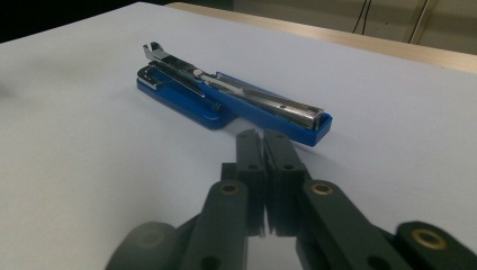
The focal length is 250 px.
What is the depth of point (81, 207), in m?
0.16
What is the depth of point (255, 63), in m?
0.30
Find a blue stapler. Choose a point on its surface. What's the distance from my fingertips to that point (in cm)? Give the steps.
Where the fingertips would meet: at (257, 148), depth: about 11.2 cm
Blue stapler: at (213, 98), depth: about 20.8 cm
Ahead = object depth - fingertip depth = 20.8 - 11.2 = 9.6 cm
Right of the fingertips: about -3.0 cm
Down from the fingertips: about -3.7 cm
Straight-line distance = sqrt(ahead^2 + right^2 + down^2) = sqrt(9.6^2 + (-3.0)^2 + (-3.7)^2) = 10.7 cm
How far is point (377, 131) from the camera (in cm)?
19.6
